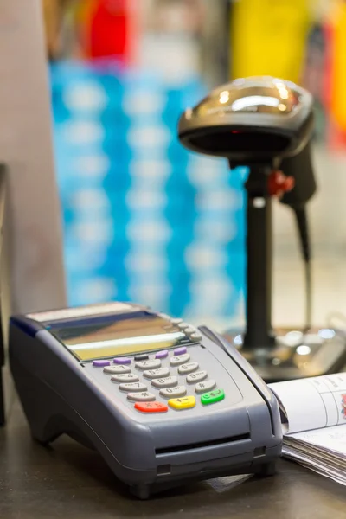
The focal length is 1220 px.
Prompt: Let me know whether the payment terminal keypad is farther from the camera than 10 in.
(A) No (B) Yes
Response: (B) Yes

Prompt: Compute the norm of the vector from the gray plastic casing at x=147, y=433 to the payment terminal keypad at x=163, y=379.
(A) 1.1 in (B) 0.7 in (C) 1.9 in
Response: (C) 1.9 in

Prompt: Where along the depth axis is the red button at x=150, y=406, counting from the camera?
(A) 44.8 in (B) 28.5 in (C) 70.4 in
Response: (B) 28.5 in

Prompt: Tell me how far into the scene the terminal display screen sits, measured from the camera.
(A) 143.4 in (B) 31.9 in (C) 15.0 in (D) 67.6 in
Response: (B) 31.9 in

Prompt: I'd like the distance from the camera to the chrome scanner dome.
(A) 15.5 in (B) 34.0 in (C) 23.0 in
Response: (B) 34.0 in

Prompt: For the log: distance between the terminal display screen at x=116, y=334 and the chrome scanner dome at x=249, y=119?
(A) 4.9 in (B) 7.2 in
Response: (B) 7.2 in

